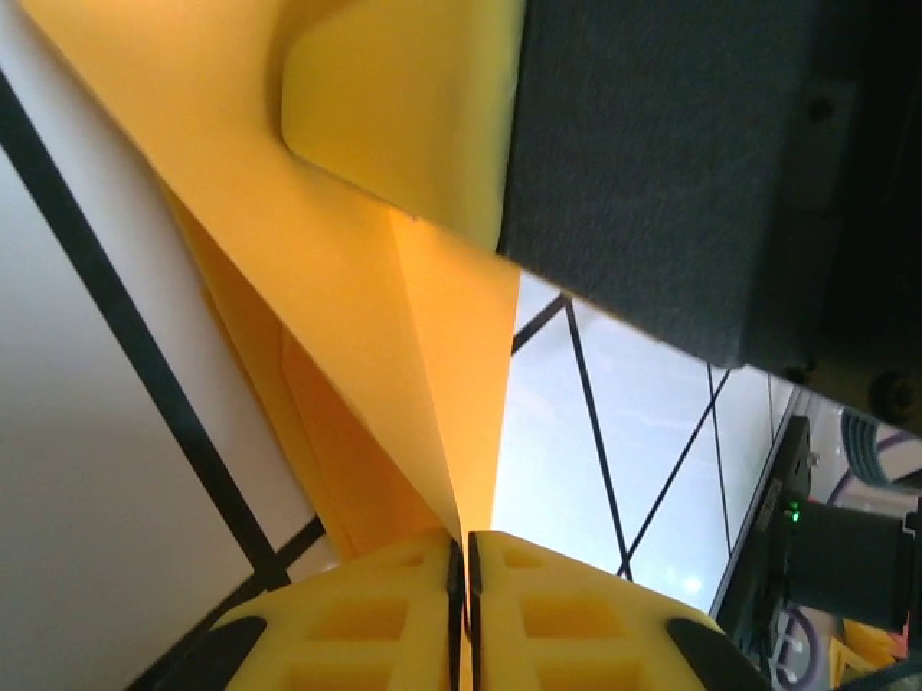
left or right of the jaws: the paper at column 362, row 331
left

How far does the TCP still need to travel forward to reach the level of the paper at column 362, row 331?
around 1.4 cm

